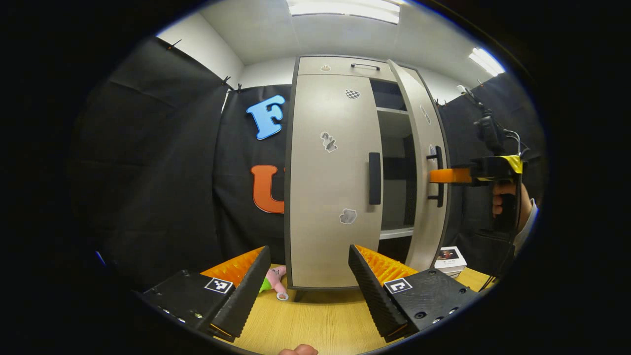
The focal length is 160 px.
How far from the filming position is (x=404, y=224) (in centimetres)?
62.6

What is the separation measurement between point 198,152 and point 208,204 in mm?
322

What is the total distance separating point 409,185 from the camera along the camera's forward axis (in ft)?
1.983

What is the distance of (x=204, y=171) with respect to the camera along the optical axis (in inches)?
27.03

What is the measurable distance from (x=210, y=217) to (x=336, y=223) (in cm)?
71.4

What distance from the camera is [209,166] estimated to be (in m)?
0.726

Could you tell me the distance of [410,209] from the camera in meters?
0.586

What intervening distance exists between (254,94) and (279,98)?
211 millimetres

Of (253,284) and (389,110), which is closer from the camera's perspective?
(253,284)

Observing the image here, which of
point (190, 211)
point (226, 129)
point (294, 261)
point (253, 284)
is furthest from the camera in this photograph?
point (226, 129)

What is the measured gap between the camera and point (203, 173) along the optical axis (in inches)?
26.70

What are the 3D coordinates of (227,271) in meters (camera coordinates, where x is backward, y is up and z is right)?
(-0.082, -0.073, -0.061)

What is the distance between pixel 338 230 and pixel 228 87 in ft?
3.768

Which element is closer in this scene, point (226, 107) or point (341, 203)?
point (341, 203)

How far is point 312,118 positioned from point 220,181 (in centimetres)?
71.6

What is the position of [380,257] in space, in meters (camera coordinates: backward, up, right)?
(-0.109, -0.073, 0.055)

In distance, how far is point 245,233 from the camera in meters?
0.821

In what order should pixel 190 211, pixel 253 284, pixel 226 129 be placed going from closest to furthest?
pixel 253 284 → pixel 190 211 → pixel 226 129

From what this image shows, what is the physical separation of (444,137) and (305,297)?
781 millimetres

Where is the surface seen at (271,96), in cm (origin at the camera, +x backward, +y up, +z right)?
(-88.0, 63.1, -28.3)

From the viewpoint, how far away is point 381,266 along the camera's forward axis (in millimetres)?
95

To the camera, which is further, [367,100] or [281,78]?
[281,78]

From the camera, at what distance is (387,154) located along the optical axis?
0.634 meters
